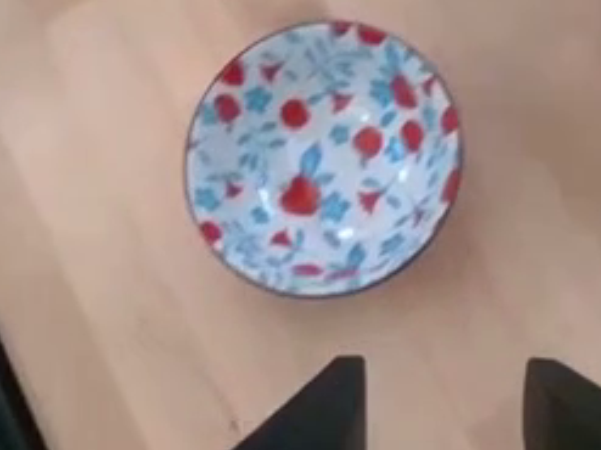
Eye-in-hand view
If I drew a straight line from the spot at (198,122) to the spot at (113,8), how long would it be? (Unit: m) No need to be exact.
Between the spot at (198,122) and the spot at (113,8), the distance is 0.14 m.

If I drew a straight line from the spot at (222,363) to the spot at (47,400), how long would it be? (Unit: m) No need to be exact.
Between the spot at (222,363) and the spot at (47,400), the distance is 0.10 m.

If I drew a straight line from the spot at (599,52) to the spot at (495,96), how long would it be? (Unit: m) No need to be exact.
Between the spot at (599,52) and the spot at (495,96), the distance is 0.05 m.

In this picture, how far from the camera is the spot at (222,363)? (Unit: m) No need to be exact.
The spot at (222,363) has a depth from the camera of 0.39 m.

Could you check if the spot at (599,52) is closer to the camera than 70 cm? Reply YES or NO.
YES

